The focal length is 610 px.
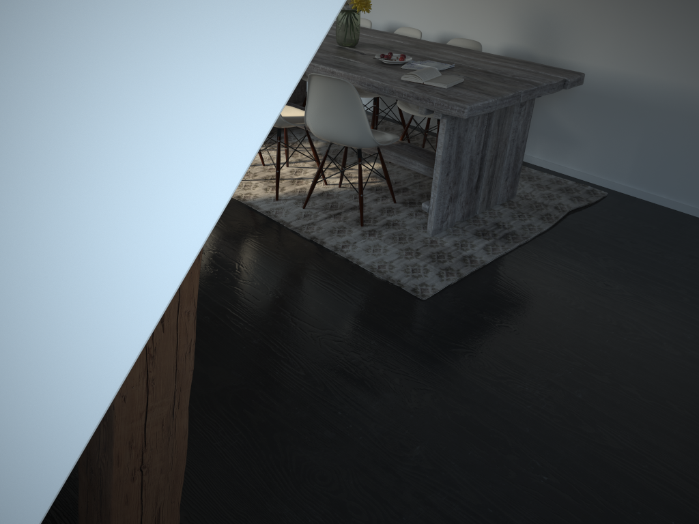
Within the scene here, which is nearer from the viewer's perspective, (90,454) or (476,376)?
(90,454)

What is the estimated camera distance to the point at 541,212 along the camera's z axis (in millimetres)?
3556

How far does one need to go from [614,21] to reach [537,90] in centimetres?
107

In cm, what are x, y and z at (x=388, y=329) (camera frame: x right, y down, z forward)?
(16, 28, 250)

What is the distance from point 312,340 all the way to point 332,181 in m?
1.66

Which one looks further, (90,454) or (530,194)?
(530,194)

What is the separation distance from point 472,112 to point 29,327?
102 inches

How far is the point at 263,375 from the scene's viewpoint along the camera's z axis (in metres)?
2.21

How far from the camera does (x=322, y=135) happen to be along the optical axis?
3.18 metres

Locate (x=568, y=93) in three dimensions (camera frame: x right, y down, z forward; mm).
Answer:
(1437, -1110, 3976)

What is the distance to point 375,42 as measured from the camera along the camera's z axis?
151 inches

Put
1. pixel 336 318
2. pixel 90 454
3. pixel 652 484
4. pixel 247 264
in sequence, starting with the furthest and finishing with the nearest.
pixel 247 264
pixel 336 318
pixel 652 484
pixel 90 454

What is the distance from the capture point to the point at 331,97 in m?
3.01

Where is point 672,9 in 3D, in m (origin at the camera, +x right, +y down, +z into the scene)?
(1.81, -1.42, 3.40)

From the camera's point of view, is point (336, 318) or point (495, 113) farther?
point (495, 113)

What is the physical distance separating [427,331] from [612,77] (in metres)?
2.30

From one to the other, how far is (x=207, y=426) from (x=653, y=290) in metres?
2.15

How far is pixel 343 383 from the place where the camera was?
220 cm

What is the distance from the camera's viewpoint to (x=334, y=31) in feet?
13.5

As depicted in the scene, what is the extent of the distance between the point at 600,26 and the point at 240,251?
2.59 m

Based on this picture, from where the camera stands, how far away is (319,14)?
30cm

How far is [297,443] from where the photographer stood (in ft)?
6.36

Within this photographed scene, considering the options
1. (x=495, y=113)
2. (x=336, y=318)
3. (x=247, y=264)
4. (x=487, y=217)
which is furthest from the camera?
(x=487, y=217)
